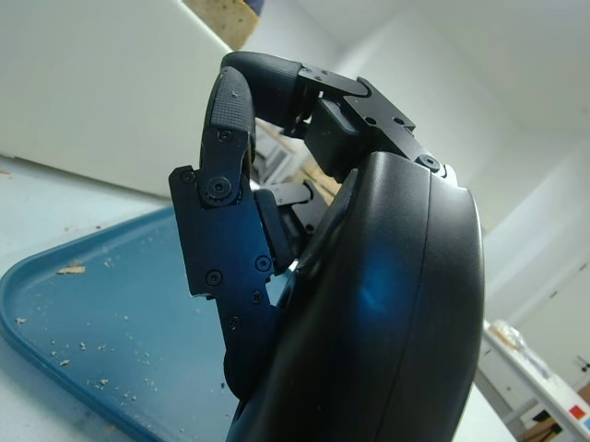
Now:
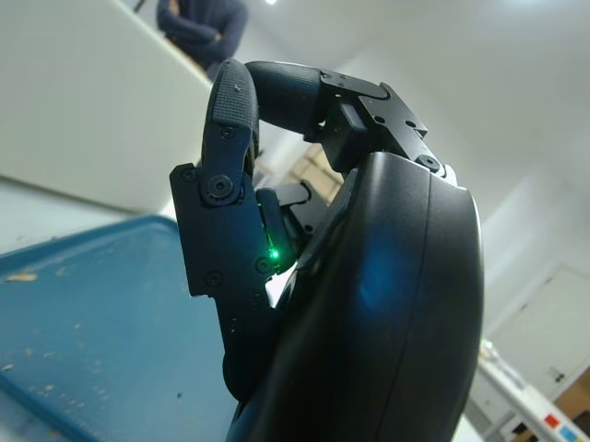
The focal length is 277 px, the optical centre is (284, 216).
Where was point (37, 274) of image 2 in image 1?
[85, 266]
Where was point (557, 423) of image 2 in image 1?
[582, 414]
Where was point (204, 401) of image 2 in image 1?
hidden
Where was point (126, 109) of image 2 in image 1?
[162, 96]
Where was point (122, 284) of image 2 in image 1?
[163, 273]
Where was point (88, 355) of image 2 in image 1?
[138, 347]
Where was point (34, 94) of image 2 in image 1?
[73, 84]
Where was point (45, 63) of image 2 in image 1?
[83, 51]
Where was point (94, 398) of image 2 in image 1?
[146, 390]
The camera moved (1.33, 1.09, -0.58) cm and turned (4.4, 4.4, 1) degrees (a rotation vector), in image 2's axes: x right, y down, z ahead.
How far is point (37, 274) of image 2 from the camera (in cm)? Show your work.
Match in image 1: (85, 266)
Lens distortion: small
Without the rotation = (85, 266) rotated by (-4.4, -4.4, -1) degrees = (48, 296)
Parallax in y = 296 − 274 = 22 px
Pixels from centre = 296 − 216 = 80 px
Depth = (focal length × move down − pixels from centre × move ahead) / parallax = (277 × 1.09 − 80 × (-0.58)) / 22 = (301.93 − (-46.4)) / 22 = 348.33 / 22 = 15.8 cm
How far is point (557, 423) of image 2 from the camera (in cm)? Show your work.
Match in image 1: (582, 414)
Lens distortion: too large to triangulate
Depth ≈ 94.5 cm
